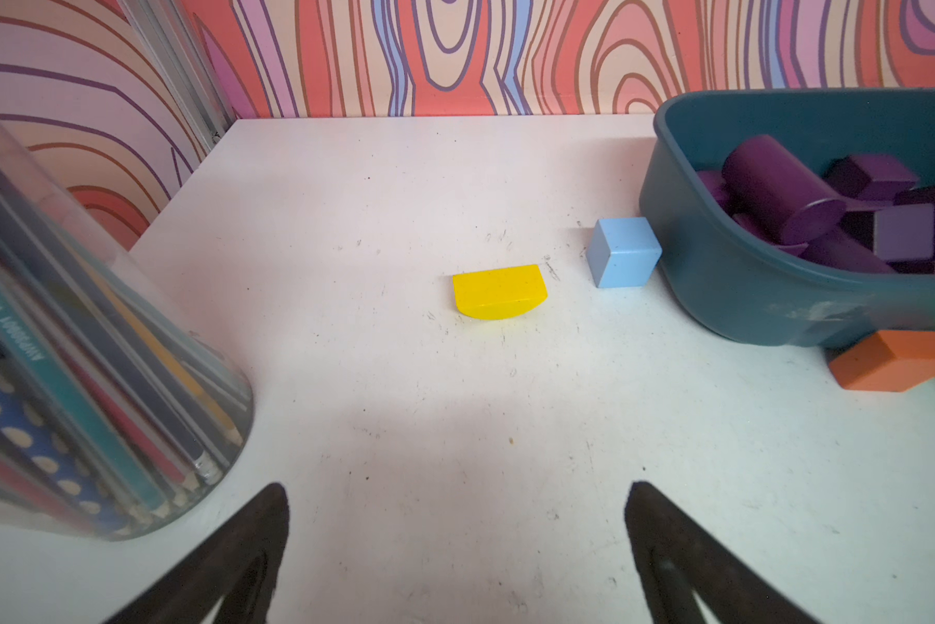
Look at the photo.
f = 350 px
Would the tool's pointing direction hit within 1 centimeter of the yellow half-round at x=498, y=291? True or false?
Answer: False.
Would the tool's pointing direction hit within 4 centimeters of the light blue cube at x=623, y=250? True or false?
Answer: False.
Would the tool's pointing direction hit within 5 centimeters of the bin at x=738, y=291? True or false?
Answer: False.
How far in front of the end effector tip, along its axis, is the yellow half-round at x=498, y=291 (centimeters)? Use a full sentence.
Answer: For the fingertips to be even with the yellow half-round at x=498, y=291, the arm must advance 12.2 centimeters.
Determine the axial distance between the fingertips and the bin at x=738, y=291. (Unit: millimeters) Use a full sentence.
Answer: Ignoring sideways offset, the bin at x=738, y=291 is ahead of the fingertips along the gripper's pointing direction by 89 millimeters.
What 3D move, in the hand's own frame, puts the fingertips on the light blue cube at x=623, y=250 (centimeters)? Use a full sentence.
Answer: The TCP reaches the light blue cube at x=623, y=250 after a tool-frame translation of 9.5 centimeters to the right, 2.5 centimeters up and 12.8 centimeters forward.
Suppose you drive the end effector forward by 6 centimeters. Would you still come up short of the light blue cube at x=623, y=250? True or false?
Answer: True.
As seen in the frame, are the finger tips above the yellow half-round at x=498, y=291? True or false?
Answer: False.
